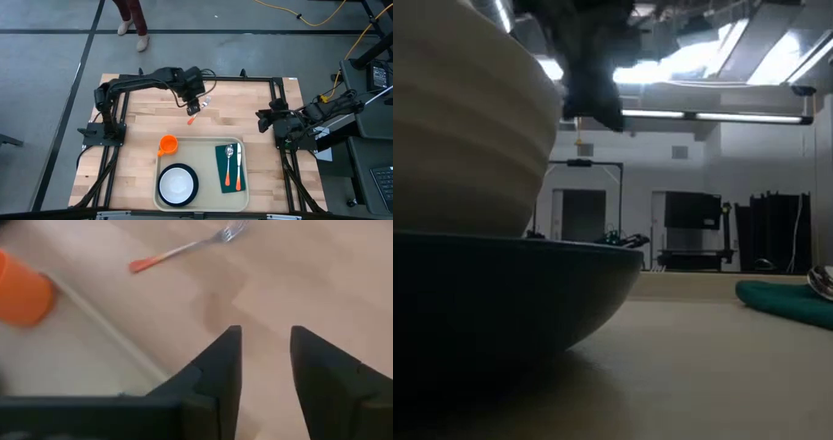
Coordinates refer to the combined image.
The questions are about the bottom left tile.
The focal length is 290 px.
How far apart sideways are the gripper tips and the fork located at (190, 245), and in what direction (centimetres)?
8.3 cm left, more or less.
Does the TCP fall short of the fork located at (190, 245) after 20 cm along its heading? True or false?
true
